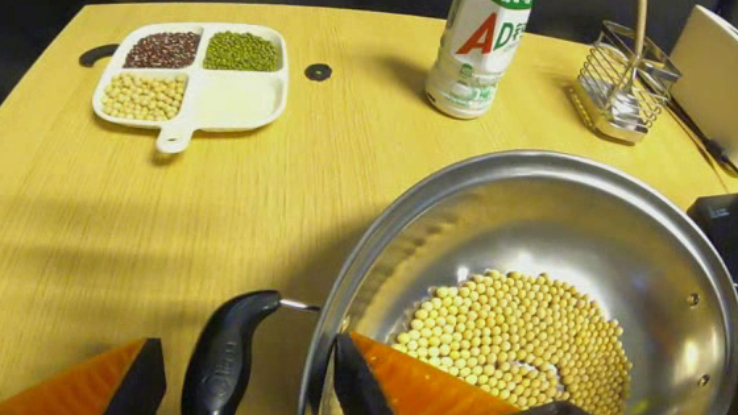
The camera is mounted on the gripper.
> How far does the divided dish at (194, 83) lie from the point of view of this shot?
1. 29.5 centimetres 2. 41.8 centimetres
1.
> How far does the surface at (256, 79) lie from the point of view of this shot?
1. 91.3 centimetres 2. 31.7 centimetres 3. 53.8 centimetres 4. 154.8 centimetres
2.
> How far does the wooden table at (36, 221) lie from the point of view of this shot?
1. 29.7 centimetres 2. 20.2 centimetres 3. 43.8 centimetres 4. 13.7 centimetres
2.
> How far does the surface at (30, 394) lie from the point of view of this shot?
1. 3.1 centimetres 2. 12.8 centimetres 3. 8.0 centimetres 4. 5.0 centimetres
3.
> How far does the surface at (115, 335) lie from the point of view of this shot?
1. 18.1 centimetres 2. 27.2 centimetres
1.
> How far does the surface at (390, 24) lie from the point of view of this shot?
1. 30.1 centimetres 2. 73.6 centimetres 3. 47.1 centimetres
3.
